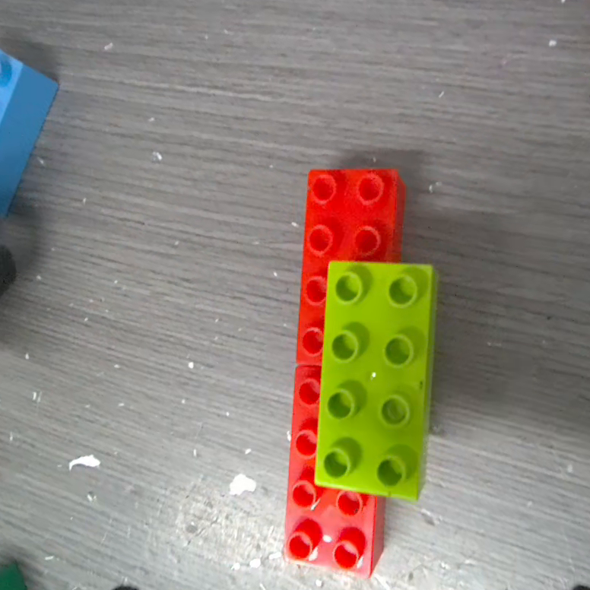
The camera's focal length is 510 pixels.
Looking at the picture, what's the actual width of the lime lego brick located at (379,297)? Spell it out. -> three centimetres
